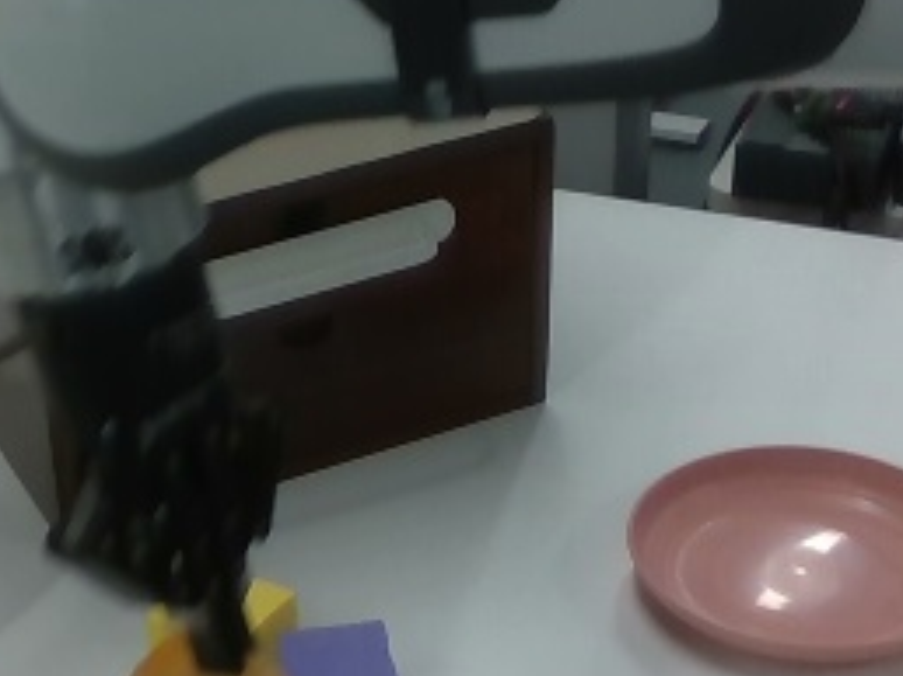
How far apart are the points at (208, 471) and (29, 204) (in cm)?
13.9
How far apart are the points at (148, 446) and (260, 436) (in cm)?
6.6
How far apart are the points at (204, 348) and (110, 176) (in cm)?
15.2
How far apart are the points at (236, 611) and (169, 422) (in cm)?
8.6
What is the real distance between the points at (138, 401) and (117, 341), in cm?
2.4
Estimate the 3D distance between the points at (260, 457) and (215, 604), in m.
0.062
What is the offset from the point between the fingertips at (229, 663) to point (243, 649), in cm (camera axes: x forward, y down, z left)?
-0.6, -0.6, -0.5
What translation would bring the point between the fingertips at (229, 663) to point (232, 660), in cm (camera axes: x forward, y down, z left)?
-1.4, -0.3, -0.1
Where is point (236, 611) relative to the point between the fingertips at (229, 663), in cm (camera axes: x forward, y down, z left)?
-1.4, -2.3, -0.2
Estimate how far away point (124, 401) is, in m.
0.784
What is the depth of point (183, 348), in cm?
78.4
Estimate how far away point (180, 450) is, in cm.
80.9
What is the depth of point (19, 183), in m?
0.750
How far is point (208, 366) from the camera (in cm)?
79.2
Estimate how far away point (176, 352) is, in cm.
78.2
